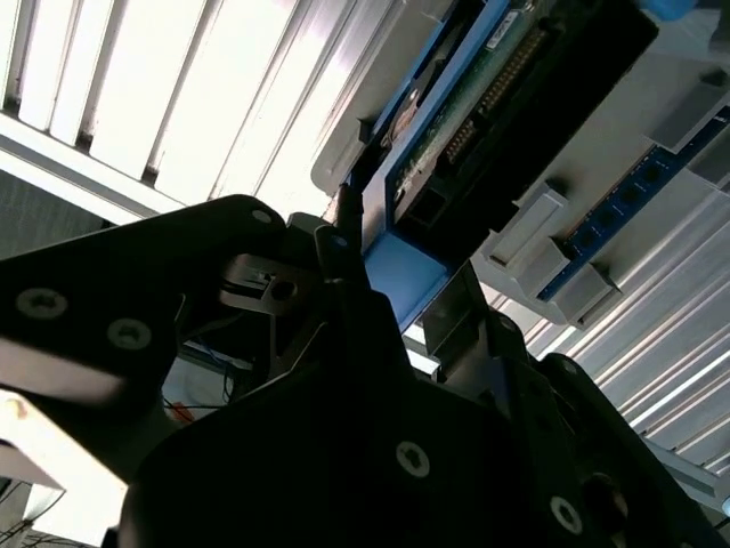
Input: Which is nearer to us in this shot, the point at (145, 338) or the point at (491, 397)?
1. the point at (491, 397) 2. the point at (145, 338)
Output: 2
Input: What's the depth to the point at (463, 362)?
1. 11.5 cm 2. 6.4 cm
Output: 1
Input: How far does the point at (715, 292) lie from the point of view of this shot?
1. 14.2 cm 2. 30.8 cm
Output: 2
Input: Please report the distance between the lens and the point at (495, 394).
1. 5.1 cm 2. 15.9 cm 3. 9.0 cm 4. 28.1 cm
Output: 3
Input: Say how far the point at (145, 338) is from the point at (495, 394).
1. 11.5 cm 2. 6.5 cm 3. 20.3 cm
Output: 2
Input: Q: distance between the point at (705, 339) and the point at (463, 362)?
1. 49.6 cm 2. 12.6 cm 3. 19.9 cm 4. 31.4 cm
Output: 4
